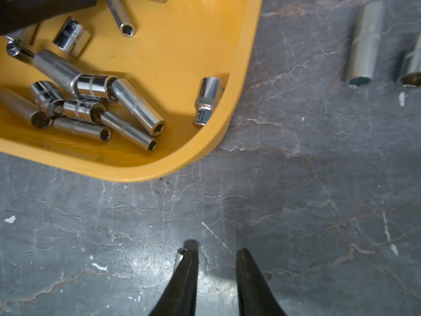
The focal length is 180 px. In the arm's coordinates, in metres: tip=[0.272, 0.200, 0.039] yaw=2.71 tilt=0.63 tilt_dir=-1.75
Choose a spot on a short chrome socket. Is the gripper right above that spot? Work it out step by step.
Short chrome socket: at (207, 98)
Going straight down, the gripper lands at: (225, 240)
Error right in the image ≈ -0.009 m
Error up in the image ≈ 0.088 m
Image right, in the arm's axes = (cos(yaw), sin(yaw)) = (cos(2.71), sin(2.71)) = (-0.908, 0.418)
Image up, in the arm's axes = (-sin(yaw), cos(yaw)) = (-0.418, -0.908)
Move = error right × image right + error up × image up = -0.009 × (-0.908, 0.418) + 0.088 × (-0.418, -0.908) = (-0.029, -0.084) m
Goal = tip + move = (0.272, 0.200) + (-0.029, -0.084) = (0.243, 0.116) m
Length of the move = √((-0.029)² + (-0.084)²) = 0.089 m
Lined up (within 0.02 m)? 0.089 ≥ 0.02, so no
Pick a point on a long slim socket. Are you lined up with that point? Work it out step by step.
Long slim socket: at (365, 43)
Going straight down, the gripper lands at: (225, 240)
Error right in the image ≈ 0.092 m
Error up in the image ≈ 0.121 m
Image right, in the arm's axes = (cos(yaw), sin(yaw)) = (cos(2.71), sin(2.71)) = (-0.908, 0.418)
Image up, in the arm's axes = (-sin(yaw), cos(yaw)) = (-0.418, -0.908)
Move = error right × image right + error up × image up = 0.092 × (-0.908, 0.418) + 0.121 × (-0.418, -0.908) = (-0.134, -0.071) m
Goal = tip + move = (0.272, 0.200) + (-0.134, -0.071) = (0.138, 0.129) m
Length of the move = √((-0.134)² + (-0.071)²) = 0.152 m
Lined up (within 0.02 m)? 0.152 ≥ 0.02, so no
